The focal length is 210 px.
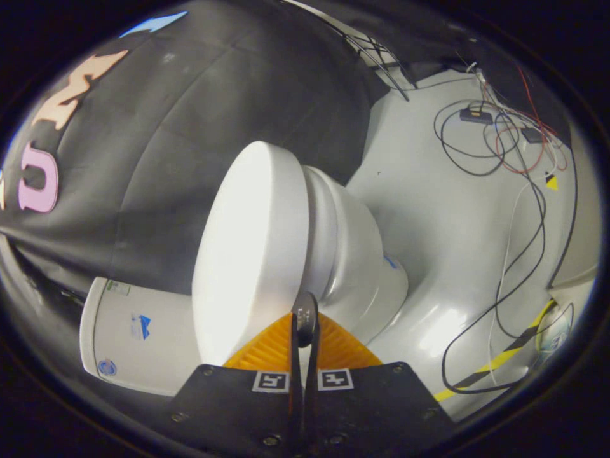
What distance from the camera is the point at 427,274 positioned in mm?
498

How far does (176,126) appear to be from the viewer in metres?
0.47

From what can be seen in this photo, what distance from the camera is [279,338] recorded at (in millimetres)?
104

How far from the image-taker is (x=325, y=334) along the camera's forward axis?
108 millimetres

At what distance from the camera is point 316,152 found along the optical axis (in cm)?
71.0

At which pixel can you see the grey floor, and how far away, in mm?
[443, 222], 512 mm

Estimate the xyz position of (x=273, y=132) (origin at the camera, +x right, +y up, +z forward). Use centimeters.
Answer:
(-10.1, 35.9, 60.4)

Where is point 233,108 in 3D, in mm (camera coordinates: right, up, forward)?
(-215, 424, 507)

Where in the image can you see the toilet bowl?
(358,261)

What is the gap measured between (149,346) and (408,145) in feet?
3.49

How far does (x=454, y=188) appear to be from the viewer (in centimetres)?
50.7

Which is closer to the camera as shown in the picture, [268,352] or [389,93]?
[268,352]

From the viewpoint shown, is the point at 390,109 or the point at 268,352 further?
the point at 390,109

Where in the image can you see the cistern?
(139, 333)

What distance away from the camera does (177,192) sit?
583mm

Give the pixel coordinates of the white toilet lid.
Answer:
(250,254)

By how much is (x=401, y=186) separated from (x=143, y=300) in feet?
2.89

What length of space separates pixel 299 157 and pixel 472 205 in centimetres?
58.8

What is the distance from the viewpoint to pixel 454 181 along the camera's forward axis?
0.51m

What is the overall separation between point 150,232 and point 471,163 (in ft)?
3.64
